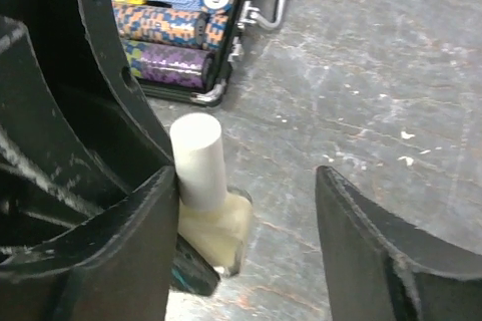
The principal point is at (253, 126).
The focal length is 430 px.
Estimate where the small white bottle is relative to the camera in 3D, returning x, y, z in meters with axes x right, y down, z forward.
[-0.013, 0.029, 0.147]
